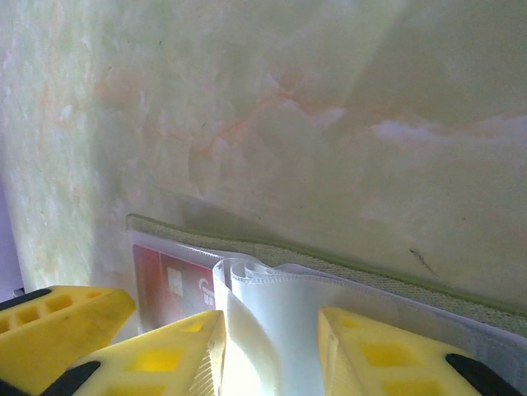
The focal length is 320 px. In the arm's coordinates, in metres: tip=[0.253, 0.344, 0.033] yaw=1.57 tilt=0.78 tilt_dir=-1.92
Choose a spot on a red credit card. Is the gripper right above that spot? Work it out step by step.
Red credit card: at (174, 294)
Spot straight below the gripper: (298, 307)
Error right in the picture ≈ -0.063 m
Error up in the picture ≈ -0.014 m, after correcting for the viewing angle (in raw pixels, the point is above the landing spot)
Picture right, in the arm's axes = (cos(yaw), sin(yaw)) = (cos(1.57), sin(1.57)) = (0.001, 1.000)
Picture up, in the arm's axes = (-sin(yaw), cos(yaw)) = (-1.000, 0.001)
Move = error right × picture right + error up × picture up = -0.063 × (0.001, 1.000) + (-0.014) × (-1.000, 0.001) = (0.014, -0.063) m
Target = tip + move = (0.253, 0.344) + (0.014, -0.063) = (0.267, 0.281) m
Distance to move = √(0.014² + (-0.063)²) = 0.065 m
Lined up (within 0.02 m)? 0.065 ≥ 0.02, so no
